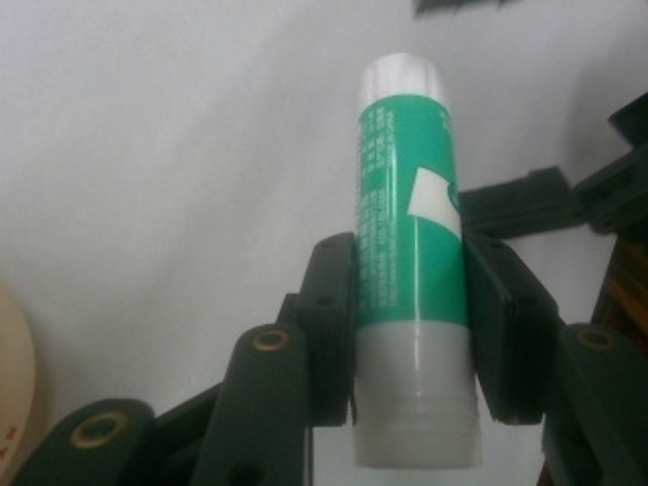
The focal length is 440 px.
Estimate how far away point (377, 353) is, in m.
0.077
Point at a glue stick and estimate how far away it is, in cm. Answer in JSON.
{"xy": [416, 399], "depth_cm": 7.2}
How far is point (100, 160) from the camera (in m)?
0.169
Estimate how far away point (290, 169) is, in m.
0.188
